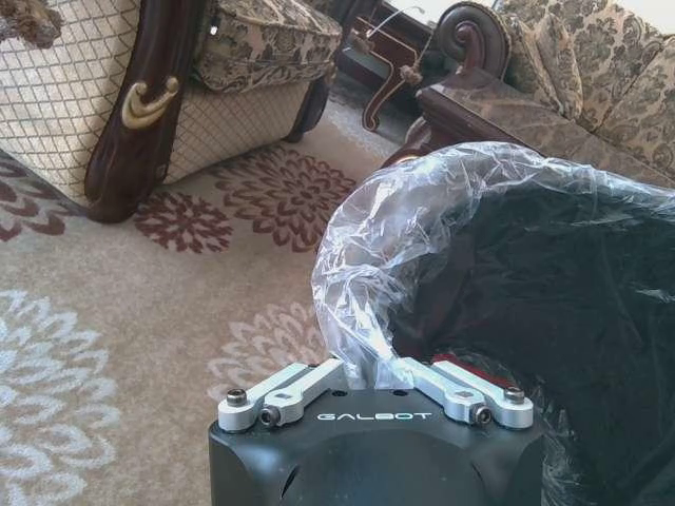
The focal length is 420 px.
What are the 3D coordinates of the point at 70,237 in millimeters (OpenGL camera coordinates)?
(-497, 40, -758)

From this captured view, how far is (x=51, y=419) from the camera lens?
53.3 cm

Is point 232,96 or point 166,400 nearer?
point 166,400

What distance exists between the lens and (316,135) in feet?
5.376

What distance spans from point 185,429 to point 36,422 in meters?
0.182

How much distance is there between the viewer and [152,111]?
706 millimetres

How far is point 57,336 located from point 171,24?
509 mm

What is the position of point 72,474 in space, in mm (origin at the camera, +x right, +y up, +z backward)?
(-324, -261, -499)

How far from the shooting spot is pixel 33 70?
664 millimetres

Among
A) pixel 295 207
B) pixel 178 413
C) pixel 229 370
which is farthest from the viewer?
pixel 295 207

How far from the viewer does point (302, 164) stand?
139.2 cm

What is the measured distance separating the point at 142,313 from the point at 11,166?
43.7cm

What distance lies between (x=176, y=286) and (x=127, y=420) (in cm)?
27.5

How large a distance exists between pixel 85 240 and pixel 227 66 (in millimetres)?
423

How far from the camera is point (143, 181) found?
2.675 ft

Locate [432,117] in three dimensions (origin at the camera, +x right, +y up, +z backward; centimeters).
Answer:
(13.6, 20.8, -60.5)

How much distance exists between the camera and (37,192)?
799 mm

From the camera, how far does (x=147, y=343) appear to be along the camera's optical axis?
26.43 inches

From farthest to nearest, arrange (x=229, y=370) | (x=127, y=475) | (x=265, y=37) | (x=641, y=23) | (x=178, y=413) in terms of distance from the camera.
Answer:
(x=641, y=23)
(x=265, y=37)
(x=229, y=370)
(x=178, y=413)
(x=127, y=475)

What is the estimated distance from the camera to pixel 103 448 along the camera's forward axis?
53.4 cm

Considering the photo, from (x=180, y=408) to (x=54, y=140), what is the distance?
487 mm

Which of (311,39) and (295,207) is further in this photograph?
(295,207)

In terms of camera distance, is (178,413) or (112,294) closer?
(178,413)
